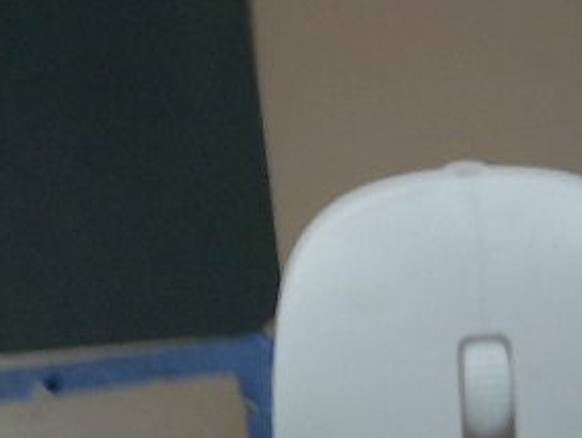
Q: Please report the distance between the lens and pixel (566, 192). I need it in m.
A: Close to 0.125 metres.
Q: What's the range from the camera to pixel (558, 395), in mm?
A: It's about 126 millimetres away.
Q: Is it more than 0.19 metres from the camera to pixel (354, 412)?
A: No.
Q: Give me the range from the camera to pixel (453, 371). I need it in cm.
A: 12.7 centimetres, roughly.
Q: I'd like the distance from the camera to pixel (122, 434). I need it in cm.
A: I'd estimate 28.9 centimetres.
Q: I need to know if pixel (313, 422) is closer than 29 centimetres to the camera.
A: Yes.
